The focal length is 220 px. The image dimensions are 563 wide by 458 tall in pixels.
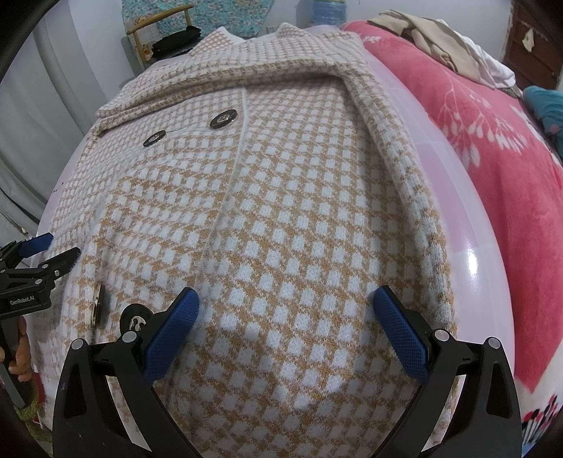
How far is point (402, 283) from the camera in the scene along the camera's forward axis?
0.10 metres

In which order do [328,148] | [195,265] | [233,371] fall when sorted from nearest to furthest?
[233,371] < [195,265] < [328,148]

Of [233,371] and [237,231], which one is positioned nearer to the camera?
[233,371]

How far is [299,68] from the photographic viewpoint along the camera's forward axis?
0.19m

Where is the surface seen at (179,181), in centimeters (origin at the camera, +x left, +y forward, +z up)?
(7.6, 13.5, 3.4)

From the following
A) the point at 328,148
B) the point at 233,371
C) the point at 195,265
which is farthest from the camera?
the point at 328,148

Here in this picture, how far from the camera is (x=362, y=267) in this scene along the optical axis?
0.11 meters

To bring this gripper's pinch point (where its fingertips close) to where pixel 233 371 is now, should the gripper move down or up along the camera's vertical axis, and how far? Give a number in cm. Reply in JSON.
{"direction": "down", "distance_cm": 3.2}

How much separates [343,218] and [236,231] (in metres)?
0.06

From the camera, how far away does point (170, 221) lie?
0.12 metres

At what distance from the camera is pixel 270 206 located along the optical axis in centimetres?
12.9

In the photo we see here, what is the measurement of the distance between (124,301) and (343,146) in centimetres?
18.5

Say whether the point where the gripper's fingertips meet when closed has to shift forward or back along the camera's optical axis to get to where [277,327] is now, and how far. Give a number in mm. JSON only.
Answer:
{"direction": "back", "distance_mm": 30}

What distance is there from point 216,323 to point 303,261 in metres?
0.06

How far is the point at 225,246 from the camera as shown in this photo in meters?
0.12

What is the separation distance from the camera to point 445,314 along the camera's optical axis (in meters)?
0.08

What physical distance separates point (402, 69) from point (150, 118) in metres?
0.37

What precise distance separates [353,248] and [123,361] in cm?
12.2

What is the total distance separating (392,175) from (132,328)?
0.568 ft

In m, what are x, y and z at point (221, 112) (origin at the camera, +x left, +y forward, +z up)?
(0.065, 0.185, 0.118)

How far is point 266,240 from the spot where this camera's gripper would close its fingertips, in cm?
3.5

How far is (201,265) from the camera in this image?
11.0cm

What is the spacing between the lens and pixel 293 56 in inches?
8.32

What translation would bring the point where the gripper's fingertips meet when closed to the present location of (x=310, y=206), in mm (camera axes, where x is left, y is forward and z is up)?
(-13, 1, 51)

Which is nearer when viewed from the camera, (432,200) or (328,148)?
(432,200)

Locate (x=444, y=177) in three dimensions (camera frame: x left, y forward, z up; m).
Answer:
(-0.122, 0.131, 0.042)

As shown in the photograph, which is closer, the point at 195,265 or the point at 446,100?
the point at 195,265
